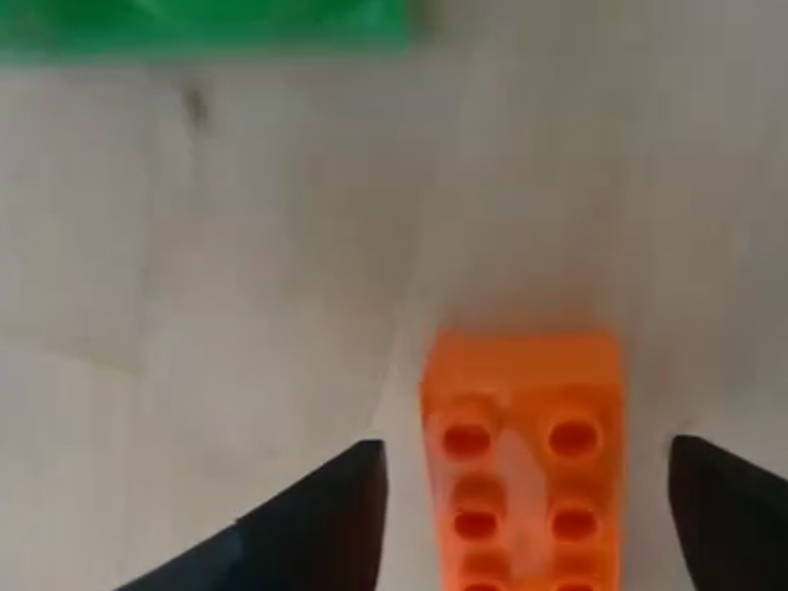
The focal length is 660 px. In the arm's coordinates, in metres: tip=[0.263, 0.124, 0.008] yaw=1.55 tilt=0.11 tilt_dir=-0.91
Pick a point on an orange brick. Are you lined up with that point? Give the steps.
Orange brick: at (522, 524)
Spot straight below the gripper: (529, 478)
Offset right in the image: about -0.001 m
Offset up in the image: about -0.006 m
Image right, in the arm's axes = (cos(yaw), sin(yaw)) = (cos(1.55), sin(1.55)) = (0.021, 1.000)
Image up, in the arm's axes = (-sin(yaw), cos(yaw)) = (-1.000, 0.021)
Move = offset right * image right + offset up * image up = -0.001 * (0.021, 1.000) + (-0.006) * (-1.000, 0.021) = (0.006, -0.001) m
Goal = tip + move = (0.263, 0.124) + (0.006, -0.001) = (0.269, 0.123) m
Length of the move = sqrt(0.006^2 + (-0.001)^2) = 0.006 m
Lined up (within 0.02 m)? 0.006 < 0.02, so yes
